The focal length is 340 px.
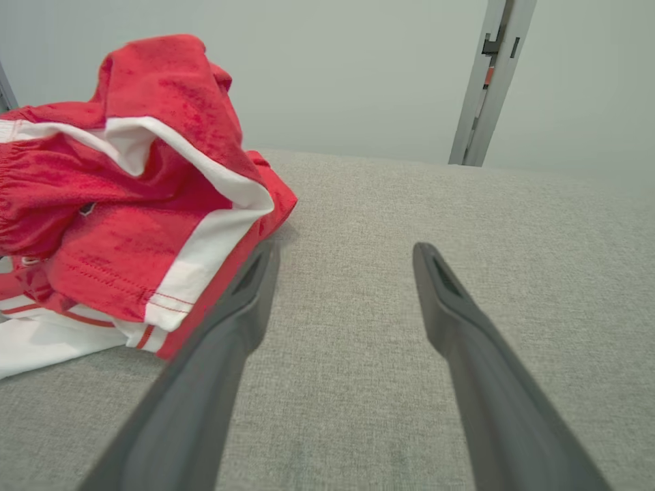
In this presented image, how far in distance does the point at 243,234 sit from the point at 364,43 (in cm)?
54.5

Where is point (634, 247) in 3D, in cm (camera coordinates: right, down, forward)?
(27.9, 0.2, 28.9)

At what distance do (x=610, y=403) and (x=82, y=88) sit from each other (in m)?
0.937

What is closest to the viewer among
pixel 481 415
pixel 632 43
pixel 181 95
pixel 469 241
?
pixel 481 415

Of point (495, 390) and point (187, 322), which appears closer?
point (495, 390)

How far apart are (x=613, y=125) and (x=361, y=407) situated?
0.807 metres

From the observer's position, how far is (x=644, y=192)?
395 millimetres

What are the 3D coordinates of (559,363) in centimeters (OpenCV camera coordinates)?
(14.4, 7.3, 20.3)

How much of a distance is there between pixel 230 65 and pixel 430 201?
0.517 meters

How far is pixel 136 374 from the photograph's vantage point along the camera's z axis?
0.640 ft

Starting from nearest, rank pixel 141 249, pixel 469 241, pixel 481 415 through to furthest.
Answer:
pixel 481 415 → pixel 141 249 → pixel 469 241

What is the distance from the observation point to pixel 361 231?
11.61 inches

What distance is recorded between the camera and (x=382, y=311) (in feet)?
0.753

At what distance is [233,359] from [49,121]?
19.5cm

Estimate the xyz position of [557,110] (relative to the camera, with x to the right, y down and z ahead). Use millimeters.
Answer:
(463, -273, 643)

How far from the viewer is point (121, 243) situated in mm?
174

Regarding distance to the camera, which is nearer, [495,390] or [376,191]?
[495,390]

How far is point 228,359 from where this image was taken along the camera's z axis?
0.073 meters

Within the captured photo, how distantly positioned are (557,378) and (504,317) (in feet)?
0.153

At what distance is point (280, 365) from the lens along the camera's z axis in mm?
200

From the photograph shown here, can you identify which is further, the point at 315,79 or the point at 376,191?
the point at 315,79

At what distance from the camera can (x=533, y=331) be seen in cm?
21.9

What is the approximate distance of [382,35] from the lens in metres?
0.588
